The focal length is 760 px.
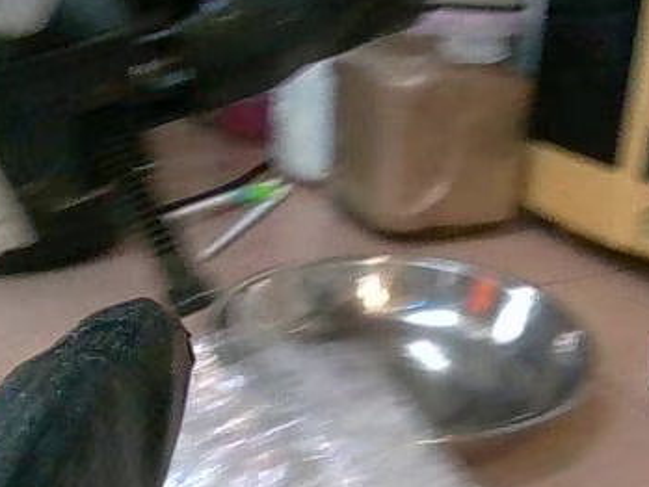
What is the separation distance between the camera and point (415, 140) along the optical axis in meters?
0.449

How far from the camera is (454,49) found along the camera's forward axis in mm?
436

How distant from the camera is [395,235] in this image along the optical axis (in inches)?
19.25

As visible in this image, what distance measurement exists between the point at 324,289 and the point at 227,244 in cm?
13.0

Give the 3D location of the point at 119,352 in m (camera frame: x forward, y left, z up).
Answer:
(0.081, 0.021, -0.012)

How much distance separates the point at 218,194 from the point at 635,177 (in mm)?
282

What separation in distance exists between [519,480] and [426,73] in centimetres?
25.4

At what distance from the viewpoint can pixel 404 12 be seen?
0.624 feet

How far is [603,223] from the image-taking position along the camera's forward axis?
1.412 ft

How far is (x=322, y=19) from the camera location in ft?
0.588

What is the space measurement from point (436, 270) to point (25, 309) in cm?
20.8

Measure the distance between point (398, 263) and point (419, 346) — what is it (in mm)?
47

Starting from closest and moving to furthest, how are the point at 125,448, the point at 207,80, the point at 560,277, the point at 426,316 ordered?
the point at 125,448 → the point at 207,80 → the point at 426,316 → the point at 560,277

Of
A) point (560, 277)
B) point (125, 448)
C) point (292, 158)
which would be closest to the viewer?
point (125, 448)

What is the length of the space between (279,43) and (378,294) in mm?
208

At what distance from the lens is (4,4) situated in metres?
0.136

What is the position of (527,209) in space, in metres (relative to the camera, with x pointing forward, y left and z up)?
(0.506, -0.140, 0.024)

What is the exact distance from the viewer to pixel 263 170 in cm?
61.7

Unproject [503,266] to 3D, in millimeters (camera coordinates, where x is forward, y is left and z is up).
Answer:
(446, -109, -14)

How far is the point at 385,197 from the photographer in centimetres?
46.7

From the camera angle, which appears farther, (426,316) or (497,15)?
(497,15)

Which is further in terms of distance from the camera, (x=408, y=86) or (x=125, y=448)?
(x=408, y=86)

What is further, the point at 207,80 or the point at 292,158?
the point at 292,158
